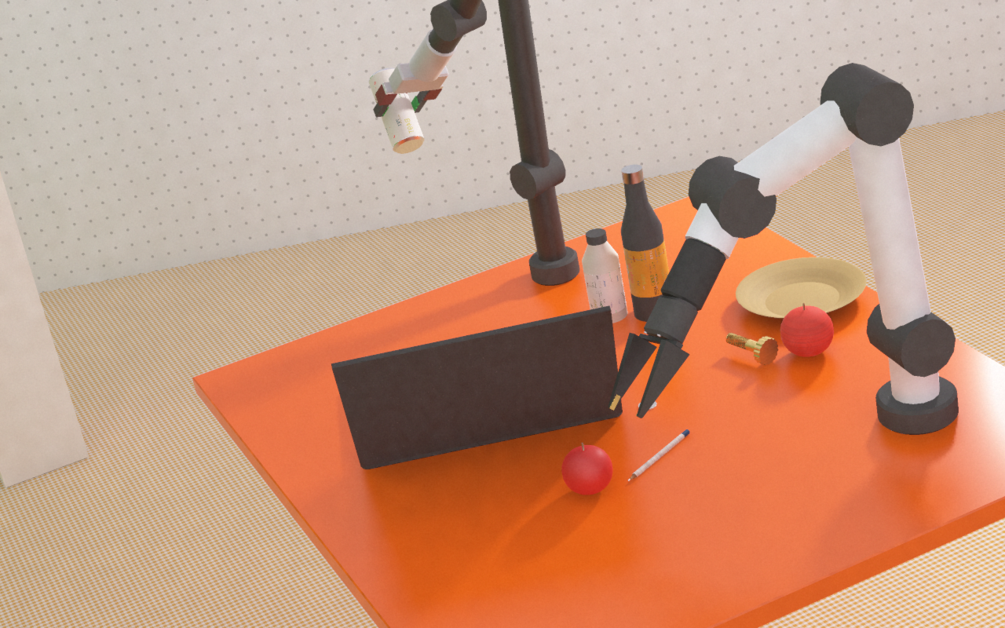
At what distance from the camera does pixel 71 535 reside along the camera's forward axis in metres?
4.336

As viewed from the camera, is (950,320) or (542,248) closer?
(542,248)

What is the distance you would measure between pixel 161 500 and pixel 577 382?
77.14 inches

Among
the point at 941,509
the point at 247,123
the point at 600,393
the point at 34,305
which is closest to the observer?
the point at 941,509

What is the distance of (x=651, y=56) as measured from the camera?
5329 millimetres

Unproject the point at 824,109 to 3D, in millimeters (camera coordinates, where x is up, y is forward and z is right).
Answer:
(241, 2397, 380)

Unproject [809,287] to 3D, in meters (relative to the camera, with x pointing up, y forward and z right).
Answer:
(0.038, 2.958, 0.447)

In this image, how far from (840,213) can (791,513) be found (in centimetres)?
271.6

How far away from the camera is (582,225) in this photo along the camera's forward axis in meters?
5.281

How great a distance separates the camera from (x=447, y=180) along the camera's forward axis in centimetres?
544.4

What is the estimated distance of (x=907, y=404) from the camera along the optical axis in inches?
100.94

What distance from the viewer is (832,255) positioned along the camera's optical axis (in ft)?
16.009

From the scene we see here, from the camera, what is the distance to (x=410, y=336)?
3053 mm

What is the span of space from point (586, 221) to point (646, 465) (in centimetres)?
273.6

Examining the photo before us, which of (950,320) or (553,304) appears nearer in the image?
(553,304)

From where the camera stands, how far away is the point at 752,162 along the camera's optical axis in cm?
243.5

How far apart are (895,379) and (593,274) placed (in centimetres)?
54.5
